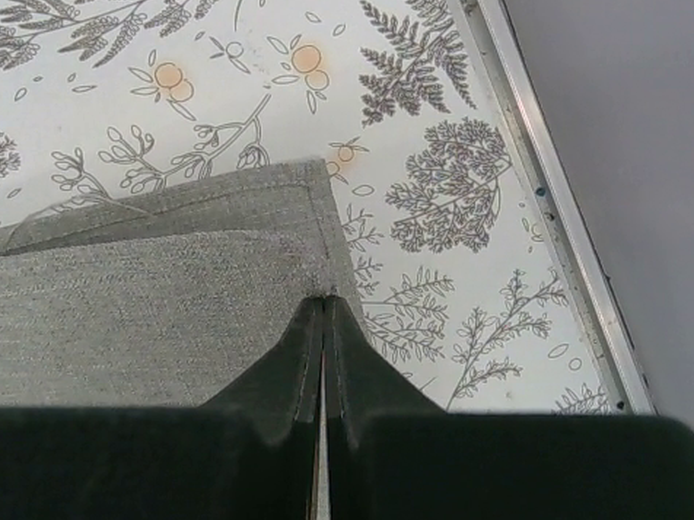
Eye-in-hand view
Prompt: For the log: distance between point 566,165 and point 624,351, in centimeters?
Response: 9.7

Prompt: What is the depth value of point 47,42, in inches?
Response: 8.6

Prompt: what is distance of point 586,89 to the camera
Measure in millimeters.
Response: 267

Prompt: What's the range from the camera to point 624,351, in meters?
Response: 0.286

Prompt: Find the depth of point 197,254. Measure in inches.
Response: 8.9

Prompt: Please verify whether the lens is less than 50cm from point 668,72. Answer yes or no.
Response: Yes

